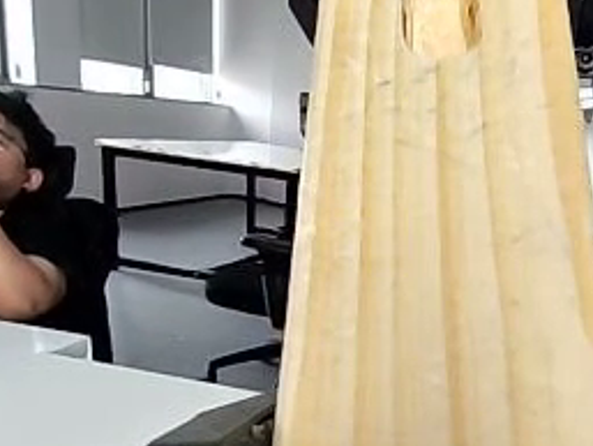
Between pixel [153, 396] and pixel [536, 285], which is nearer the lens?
pixel [536, 285]

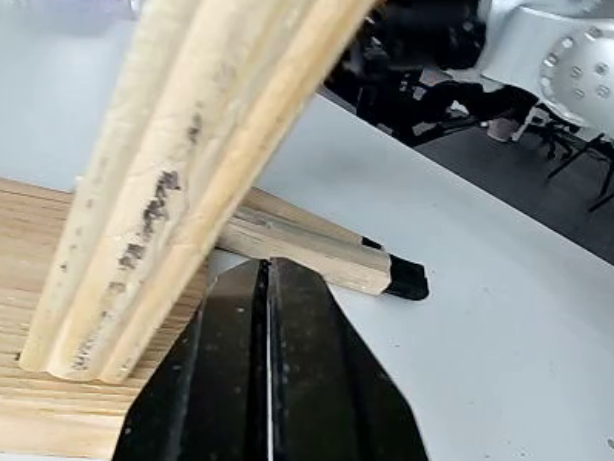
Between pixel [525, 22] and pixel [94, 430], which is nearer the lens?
pixel [94, 430]

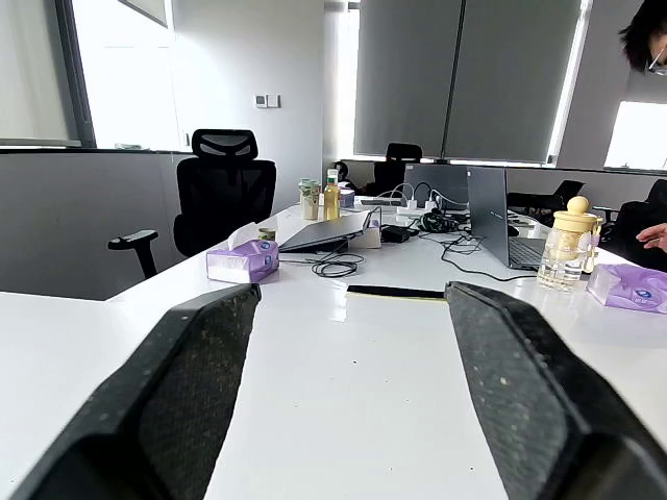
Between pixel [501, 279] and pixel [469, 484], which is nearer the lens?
pixel [469, 484]

